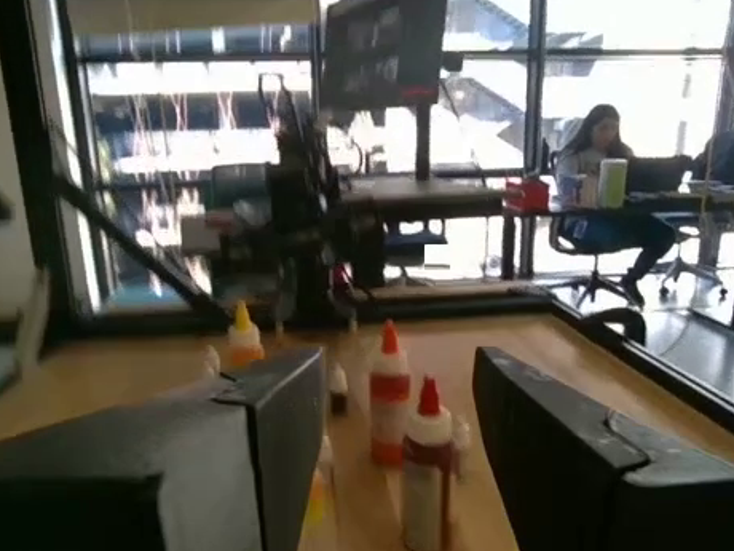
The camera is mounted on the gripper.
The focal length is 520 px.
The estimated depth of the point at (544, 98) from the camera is 3.6 m.
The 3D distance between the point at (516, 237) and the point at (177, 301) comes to 2.9 m.
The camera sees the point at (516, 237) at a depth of 3.4 m.
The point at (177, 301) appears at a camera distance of 0.8 m.
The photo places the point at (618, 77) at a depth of 3.6 m.
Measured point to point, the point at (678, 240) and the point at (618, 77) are 1.3 m apart.
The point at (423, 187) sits 1.4 m from the camera.
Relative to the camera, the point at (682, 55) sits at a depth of 3.6 m.
